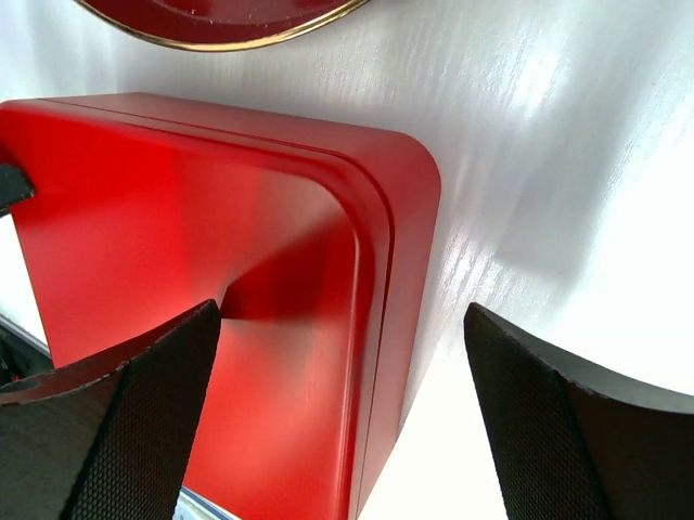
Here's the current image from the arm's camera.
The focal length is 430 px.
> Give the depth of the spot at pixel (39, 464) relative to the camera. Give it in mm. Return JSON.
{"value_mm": 64}
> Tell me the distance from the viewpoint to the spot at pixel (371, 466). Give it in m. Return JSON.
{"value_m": 0.184}
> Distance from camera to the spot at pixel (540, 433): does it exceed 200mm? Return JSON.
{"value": false}
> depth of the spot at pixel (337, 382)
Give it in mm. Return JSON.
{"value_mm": 137}
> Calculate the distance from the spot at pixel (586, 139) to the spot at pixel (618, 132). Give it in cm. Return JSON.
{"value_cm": 0.9}
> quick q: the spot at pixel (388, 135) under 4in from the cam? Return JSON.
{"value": false}
